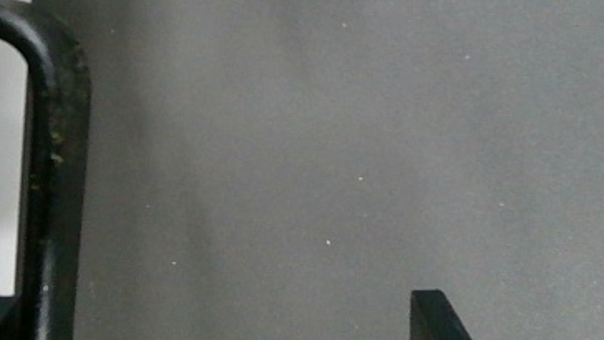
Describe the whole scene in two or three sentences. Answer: A plain grey surface with a few tiny pale specks fills most of the view. A thick, curved black bar with scuffed patches runs down the left side, with a bright white area beyond it. A small dark tip pokes in from the bottom edge, right of centre.
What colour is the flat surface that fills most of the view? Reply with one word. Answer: Grey
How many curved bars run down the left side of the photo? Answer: There is one curved bar on the left side.
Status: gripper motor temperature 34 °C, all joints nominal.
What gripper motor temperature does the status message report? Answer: 34 °C
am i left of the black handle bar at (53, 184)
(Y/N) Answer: N
